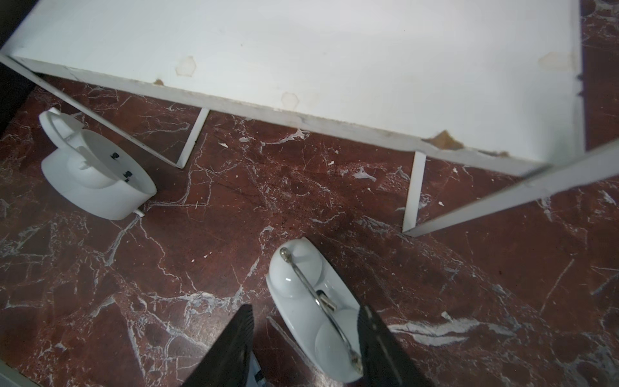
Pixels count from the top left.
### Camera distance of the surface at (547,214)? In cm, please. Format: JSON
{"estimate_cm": 21.6}

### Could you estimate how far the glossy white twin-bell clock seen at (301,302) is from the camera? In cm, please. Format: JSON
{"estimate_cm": 13.8}

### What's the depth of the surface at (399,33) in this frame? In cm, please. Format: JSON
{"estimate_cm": 9.8}

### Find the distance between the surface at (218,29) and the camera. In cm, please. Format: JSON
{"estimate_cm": 11.3}

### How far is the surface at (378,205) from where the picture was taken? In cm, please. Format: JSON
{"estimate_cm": 23.9}

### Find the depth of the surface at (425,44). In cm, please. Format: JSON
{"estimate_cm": 9.4}

